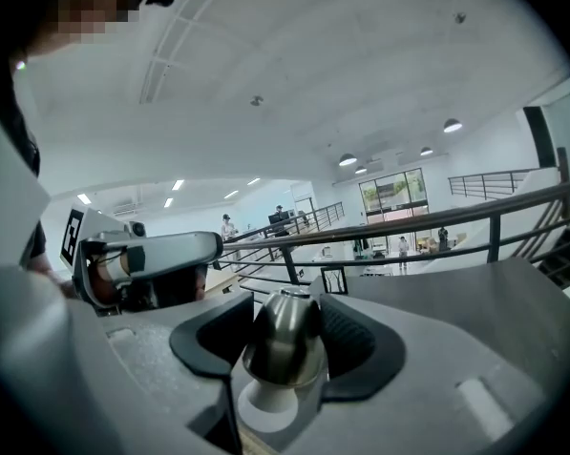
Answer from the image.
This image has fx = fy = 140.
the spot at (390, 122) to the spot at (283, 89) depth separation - 120cm
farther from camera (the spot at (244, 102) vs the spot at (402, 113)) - the spot at (402, 113)
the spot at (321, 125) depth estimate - 341cm
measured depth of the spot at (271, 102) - 237cm
